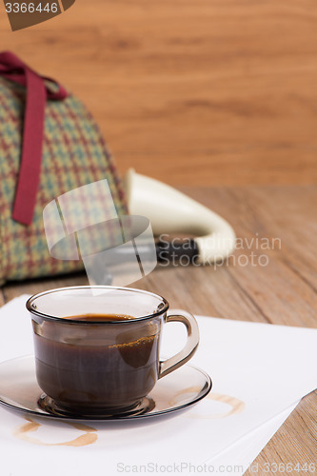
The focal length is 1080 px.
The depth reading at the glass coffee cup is 24 in.
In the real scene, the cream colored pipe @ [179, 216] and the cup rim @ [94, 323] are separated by 17 in, point to point.
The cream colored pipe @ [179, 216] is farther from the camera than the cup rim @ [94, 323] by 17 in.
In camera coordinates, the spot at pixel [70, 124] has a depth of 39 in.
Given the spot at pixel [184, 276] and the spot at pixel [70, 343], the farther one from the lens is the spot at pixel [184, 276].
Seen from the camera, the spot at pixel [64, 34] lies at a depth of 57 in.
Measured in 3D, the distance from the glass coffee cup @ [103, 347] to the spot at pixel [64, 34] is 36 in.
